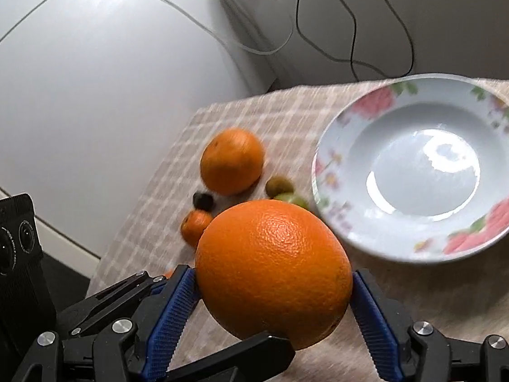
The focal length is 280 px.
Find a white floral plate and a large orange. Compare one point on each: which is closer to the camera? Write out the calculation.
White floral plate: at (424, 172), depth: about 19.3 cm
Large orange: at (271, 268), depth: about 9.2 cm
Comparison: 9.2 < 19.3
Closer: large orange
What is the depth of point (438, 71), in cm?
47.5
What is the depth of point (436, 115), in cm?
20.5
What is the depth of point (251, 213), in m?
0.11
